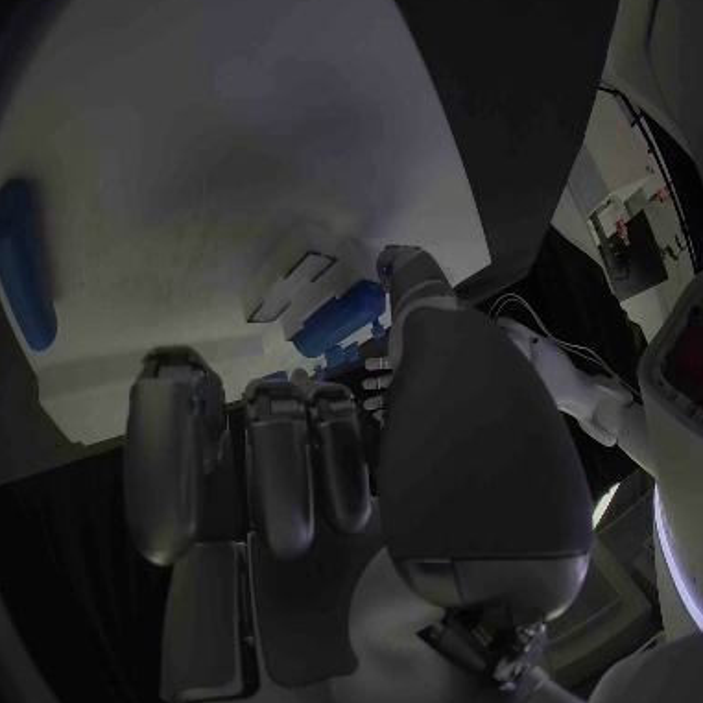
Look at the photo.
### Distance between the surface at [548, 139] and the surface at [351, 111] please
Report lengths in inches.
5.0 inches

### Give the depth of the surface at [576, 320] relative to the camera. Report lengths in inches.
37.4 inches

### Which one is more in the foreground, the surface at [355, 261] or the surface at [488, 283]?
The surface at [355, 261]

